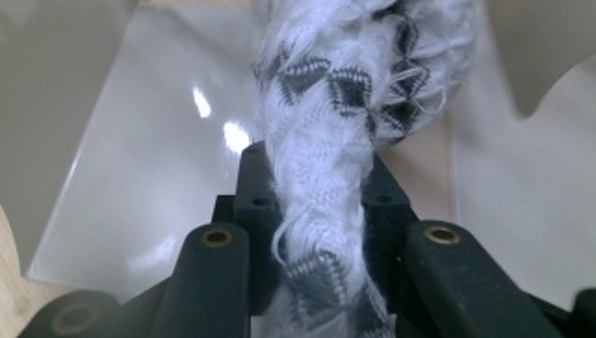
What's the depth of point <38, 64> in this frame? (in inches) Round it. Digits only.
5
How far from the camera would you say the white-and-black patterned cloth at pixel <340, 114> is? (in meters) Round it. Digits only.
0.08
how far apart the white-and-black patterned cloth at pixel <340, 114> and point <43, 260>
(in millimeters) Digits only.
130
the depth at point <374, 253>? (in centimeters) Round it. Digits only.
8
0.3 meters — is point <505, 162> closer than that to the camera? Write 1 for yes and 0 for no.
1
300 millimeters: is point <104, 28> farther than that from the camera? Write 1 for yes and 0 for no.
0
